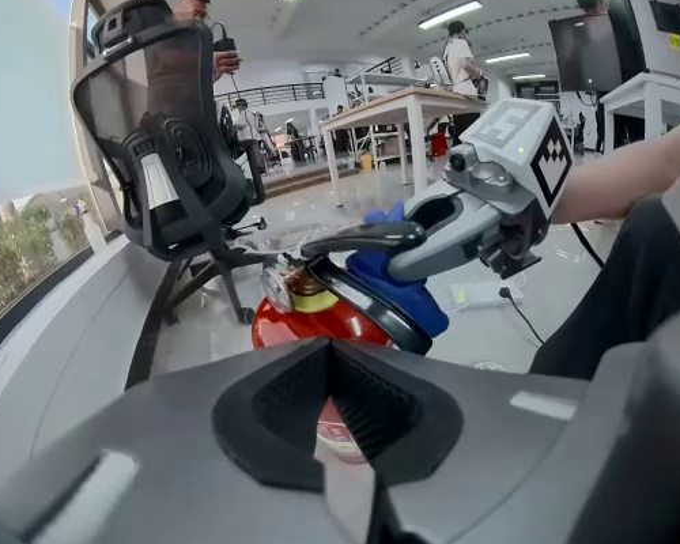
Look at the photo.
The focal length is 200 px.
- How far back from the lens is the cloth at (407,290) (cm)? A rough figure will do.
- Around 18 centimetres.
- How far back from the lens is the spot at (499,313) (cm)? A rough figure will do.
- Around 58 centimetres.
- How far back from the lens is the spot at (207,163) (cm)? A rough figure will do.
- Around 53 centimetres.
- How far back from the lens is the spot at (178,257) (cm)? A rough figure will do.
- Around 59 centimetres.
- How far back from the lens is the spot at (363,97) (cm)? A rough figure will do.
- Around 299 centimetres.
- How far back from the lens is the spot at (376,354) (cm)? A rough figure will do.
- Around 9 centimetres.
